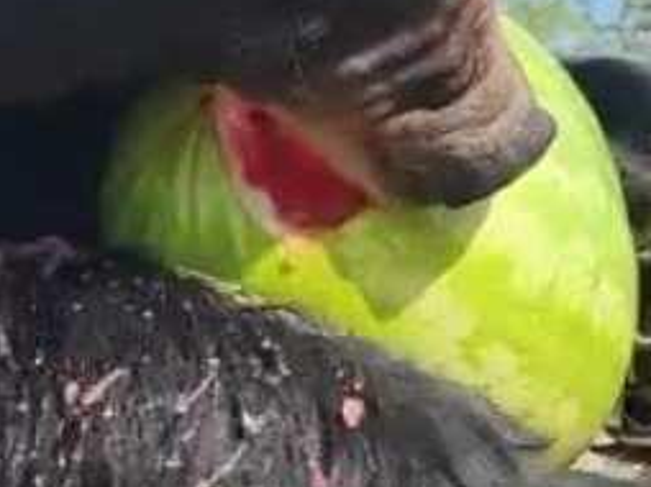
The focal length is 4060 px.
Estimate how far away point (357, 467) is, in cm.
171.5
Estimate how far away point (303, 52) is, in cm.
176.1
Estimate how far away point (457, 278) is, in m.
1.785
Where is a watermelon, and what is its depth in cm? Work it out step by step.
Location: (401, 265)
Endpoints: (114, 157), (631, 316)
Size in pixels = sqrt((631 - 114)**2 + (316 - 157)**2) = 541 px
Actual size ~ 24.0 cm
Depth = focal length * actual size / size in pixels = 4060 * 24.0 / 541 = 180.1 cm
